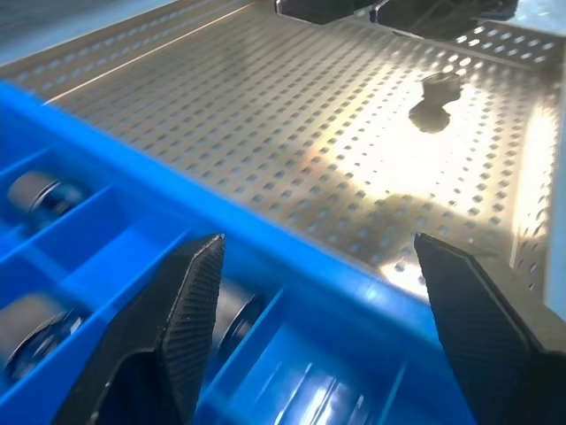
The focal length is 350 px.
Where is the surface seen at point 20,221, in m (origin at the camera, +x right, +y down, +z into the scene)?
(-0.154, 0.003, 0.201)

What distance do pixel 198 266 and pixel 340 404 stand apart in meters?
0.11

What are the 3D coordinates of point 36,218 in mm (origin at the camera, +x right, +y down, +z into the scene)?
(-139, 1, 193)

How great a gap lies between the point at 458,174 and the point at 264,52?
263 millimetres

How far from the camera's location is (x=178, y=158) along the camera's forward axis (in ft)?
0.90

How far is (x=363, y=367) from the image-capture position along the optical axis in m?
0.15

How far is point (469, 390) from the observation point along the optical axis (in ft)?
0.24

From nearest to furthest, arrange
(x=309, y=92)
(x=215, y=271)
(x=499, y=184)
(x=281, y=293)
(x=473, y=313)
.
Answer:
1. (x=473, y=313)
2. (x=215, y=271)
3. (x=281, y=293)
4. (x=499, y=184)
5. (x=309, y=92)

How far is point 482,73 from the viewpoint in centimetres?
37.7

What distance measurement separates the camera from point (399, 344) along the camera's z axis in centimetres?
13.1

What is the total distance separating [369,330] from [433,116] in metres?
0.26

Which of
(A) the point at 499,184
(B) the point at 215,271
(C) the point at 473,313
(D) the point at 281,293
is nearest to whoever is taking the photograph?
(C) the point at 473,313

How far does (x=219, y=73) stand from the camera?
0.37m

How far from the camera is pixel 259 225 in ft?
0.50

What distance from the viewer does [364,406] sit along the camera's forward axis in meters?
0.15

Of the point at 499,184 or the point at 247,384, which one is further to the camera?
the point at 499,184

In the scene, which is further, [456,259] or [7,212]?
[7,212]

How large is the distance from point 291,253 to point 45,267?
121 millimetres

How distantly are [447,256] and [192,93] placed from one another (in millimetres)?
316

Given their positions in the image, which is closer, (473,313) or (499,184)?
(473,313)

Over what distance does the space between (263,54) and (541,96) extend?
11.68 inches

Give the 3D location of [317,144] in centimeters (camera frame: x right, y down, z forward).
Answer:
(2.7, -5.9, 29.0)

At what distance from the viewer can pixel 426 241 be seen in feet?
0.32
